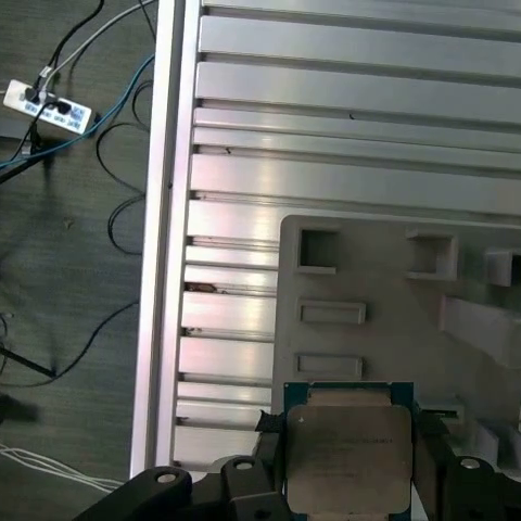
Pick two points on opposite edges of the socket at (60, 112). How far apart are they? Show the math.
Actual span ≈ 24.0 cm
Endpoints: (7, 92), (91, 124)
Span in the image = sqrt((91 - 7)^2 + (124 - 92)^2) = 90 px
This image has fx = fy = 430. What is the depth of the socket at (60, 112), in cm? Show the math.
Distance from the camera = focal length * actual span / span in the image = 430 * 24.0 / 90 = 114.7 cm
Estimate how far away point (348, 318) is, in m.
0.354
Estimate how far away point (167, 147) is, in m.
0.368
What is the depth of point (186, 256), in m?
0.371
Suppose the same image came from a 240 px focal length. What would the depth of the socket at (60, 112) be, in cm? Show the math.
Distance from the camera = focal length * actual span / span in the image = 240 * 24.0 / 90 = 64.0 cm
